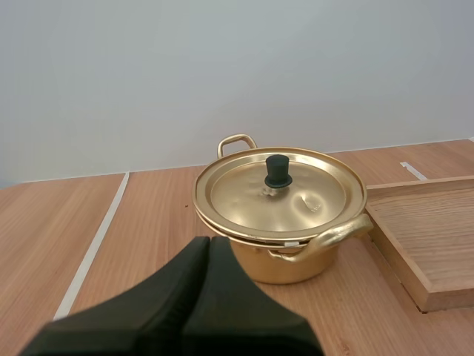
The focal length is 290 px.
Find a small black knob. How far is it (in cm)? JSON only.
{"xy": [278, 170], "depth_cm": 27.3}
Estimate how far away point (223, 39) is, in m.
0.398
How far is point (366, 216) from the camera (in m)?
0.209
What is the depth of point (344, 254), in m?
0.302
